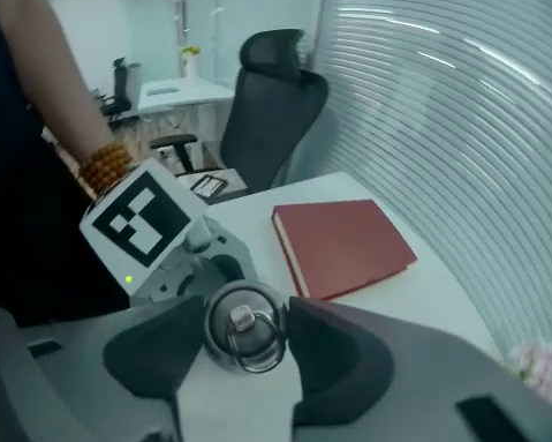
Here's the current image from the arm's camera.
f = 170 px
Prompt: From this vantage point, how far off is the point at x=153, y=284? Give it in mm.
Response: About 130 millimetres.

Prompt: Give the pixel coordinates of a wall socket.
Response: I can't find the wall socket in this picture.

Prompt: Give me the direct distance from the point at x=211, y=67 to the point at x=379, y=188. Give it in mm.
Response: Roughly 1618 millimetres.

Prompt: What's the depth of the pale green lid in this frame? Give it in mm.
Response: This photo doesn't show any pale green lid.

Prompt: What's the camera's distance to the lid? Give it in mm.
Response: That's 91 millimetres.

